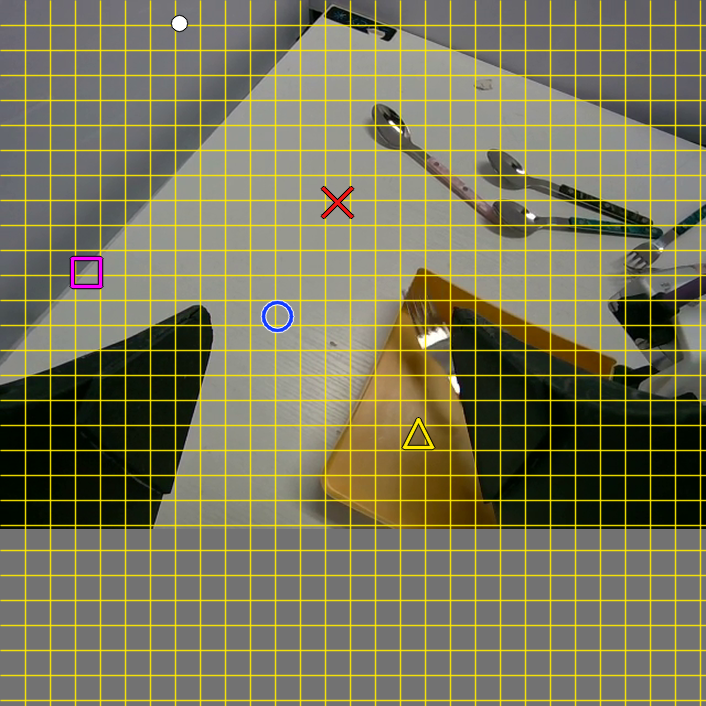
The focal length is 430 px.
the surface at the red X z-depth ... 0.49 metres
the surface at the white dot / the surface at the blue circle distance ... 0.32 metres
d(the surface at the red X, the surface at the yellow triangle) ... 0.26 metres
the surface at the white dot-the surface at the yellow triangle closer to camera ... The surface at the yellow triangle
